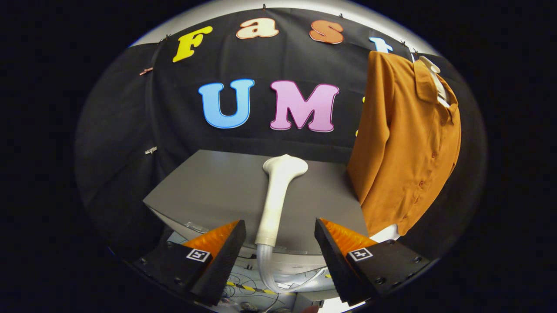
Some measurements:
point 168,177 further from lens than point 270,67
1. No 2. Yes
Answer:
1.
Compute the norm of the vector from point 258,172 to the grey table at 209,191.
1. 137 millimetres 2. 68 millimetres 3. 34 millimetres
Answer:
1.
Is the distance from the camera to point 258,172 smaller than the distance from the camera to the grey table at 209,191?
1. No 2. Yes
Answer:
1.
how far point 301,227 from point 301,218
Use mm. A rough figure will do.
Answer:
20 millimetres.
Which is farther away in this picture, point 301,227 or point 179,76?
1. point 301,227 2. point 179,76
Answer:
2.
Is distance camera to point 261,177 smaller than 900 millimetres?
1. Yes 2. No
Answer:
1.
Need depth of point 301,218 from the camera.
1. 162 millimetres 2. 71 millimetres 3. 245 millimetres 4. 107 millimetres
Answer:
3.
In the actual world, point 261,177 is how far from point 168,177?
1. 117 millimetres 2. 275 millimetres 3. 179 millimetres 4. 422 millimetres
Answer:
2.
